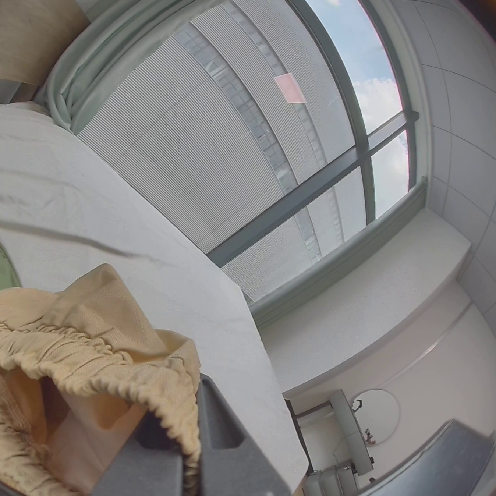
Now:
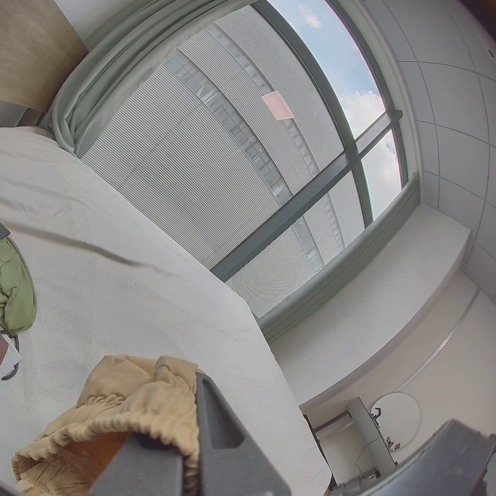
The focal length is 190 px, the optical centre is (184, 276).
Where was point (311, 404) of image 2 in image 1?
[294, 392]
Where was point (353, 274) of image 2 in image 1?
[349, 269]
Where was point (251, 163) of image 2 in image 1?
[257, 143]
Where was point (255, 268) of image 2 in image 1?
[252, 255]
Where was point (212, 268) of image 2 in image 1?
[209, 253]
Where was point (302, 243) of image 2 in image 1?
[302, 230]
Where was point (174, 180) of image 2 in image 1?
[175, 161]
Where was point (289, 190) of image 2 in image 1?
[293, 176]
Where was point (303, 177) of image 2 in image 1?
[309, 164]
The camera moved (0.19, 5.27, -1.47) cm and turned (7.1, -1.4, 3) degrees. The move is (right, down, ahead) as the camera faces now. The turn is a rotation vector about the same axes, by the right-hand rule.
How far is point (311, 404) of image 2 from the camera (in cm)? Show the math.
In image 1: (294, 392)
Lens distortion: too large to triangulate
Depth: about 149.7 cm
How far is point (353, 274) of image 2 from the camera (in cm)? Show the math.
In image 1: (349, 269)
Lens distortion: too large to triangulate
Depth: about 160.2 cm
